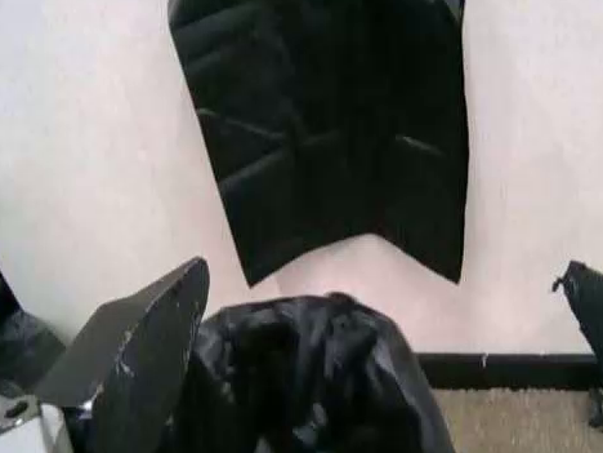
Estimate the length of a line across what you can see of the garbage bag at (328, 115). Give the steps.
Real size ≈ 26.2 cm
Endpoints: (197, 117), (465, 114)
Apparent size = √((465 - 197)² + (117 - 114)²) = 268 px
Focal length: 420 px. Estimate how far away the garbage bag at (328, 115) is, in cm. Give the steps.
Distance from the camera = focal length × real size / apparent size = 420 × 26.2 / 268 = 41.1 cm
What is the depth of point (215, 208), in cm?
55.7
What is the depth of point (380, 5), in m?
0.39
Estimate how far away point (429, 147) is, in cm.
41.7
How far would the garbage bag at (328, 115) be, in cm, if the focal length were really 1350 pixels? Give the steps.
Distance from the camera = focal length × real size / apparent size = 1350 × 26.2 / 268 = 132.0 cm
